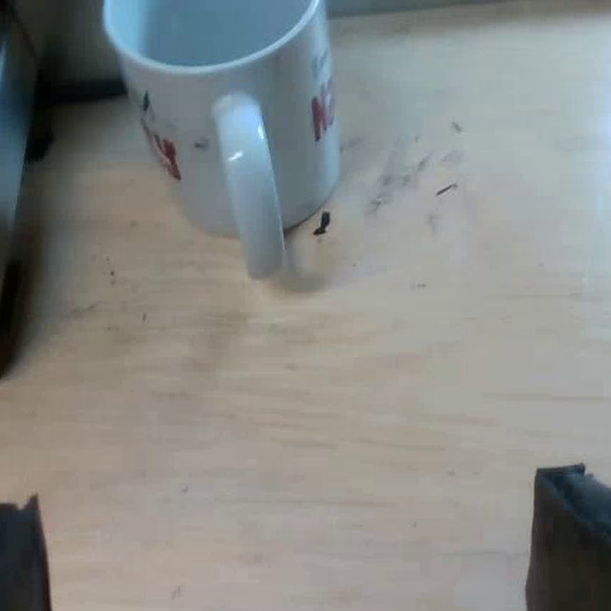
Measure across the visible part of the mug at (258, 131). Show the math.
Real span ≈ 8.0 cm
Edge pixels: (149, 143), (338, 123)
Apparent span = √((338 - 149)² + (143 - 123)²) = 190 px
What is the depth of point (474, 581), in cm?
29.5
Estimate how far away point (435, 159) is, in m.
0.393
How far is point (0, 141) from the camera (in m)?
0.375
